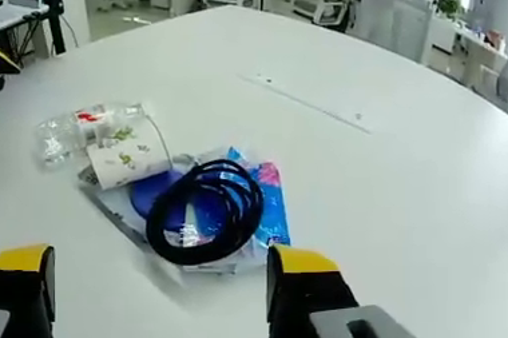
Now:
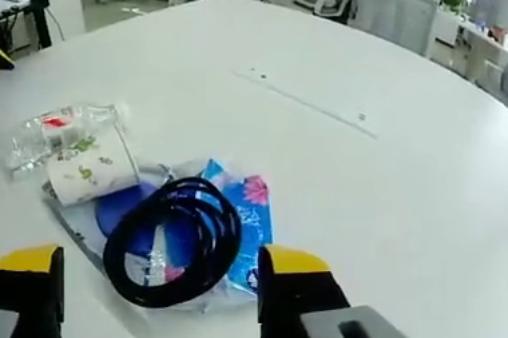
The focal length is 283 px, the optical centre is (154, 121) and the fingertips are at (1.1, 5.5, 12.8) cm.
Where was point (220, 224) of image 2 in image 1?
[246, 197]
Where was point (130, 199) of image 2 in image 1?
[160, 184]
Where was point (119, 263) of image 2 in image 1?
[158, 230]
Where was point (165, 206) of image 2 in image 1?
[193, 186]
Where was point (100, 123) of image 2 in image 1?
[131, 119]
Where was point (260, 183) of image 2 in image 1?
[272, 169]
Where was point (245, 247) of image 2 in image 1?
[265, 218]
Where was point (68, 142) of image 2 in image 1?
[102, 135]
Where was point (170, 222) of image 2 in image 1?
[199, 199]
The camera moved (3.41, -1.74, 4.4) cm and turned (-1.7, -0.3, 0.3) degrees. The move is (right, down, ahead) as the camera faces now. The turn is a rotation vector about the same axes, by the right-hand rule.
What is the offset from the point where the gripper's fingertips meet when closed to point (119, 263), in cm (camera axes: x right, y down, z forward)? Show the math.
Match in image 1: (158, 230)
Lens distortion: too large to triangulate
Depth ≈ 19.6 cm
Right of the camera ≈ -2.7 cm
Down from the camera ≈ 10.9 cm
From the fingertips = (right, down, depth) - fingertips = (-2.7, 10.9, 19.6) - (1.1, 5.5, 12.8) = (-3.8, 5.4, 6.8) cm
Between the fingers? no
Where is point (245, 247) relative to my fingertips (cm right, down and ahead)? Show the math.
Match in image 1: (265, 218)
Lens distortion: too large to triangulate
Depth ≈ 20.5 cm
Right of the camera ≈ 7.4 cm
Down from the camera ≈ 10.3 cm
From the fingertips = (right, down, depth) - fingertips = (7.4, 10.3, 20.5) - (1.1, 5.5, 12.8) = (6.3, 4.8, 7.7) cm
Between the fingers? no
